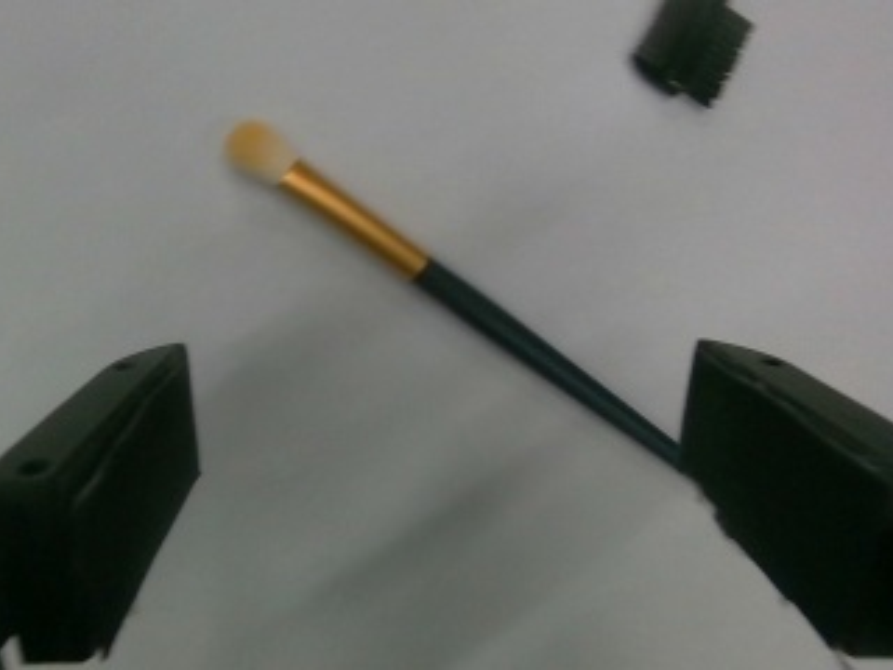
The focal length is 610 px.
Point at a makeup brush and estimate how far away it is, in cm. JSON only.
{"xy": [263, 154], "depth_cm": 12.7}
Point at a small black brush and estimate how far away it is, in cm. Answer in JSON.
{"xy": [690, 48], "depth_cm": 14.4}
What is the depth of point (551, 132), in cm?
14.3
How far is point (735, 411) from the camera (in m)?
0.08
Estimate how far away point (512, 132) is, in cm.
14.1
